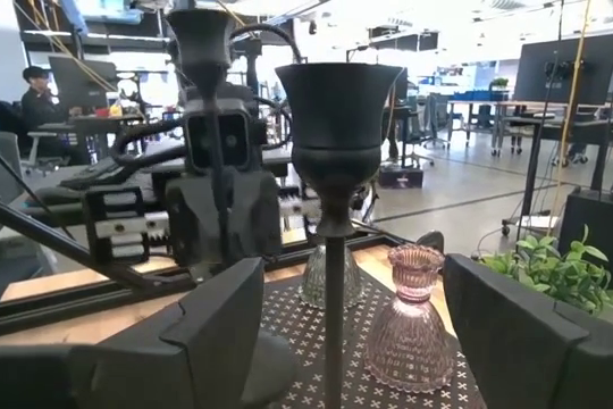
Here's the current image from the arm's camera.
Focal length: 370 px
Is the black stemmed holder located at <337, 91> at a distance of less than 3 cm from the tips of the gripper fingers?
No
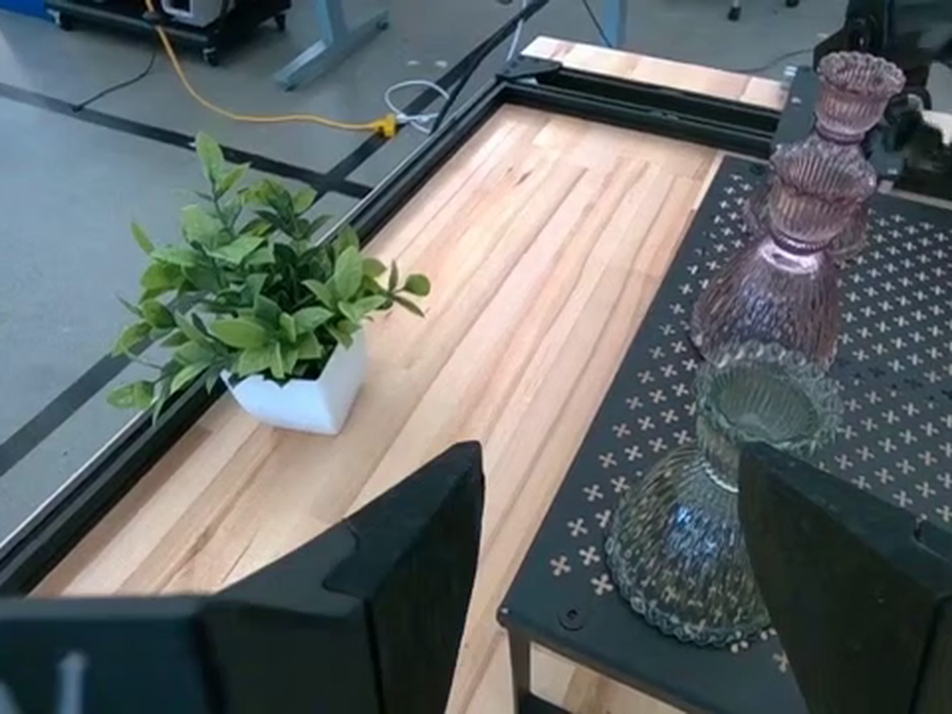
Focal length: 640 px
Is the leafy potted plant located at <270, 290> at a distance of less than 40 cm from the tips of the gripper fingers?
Yes
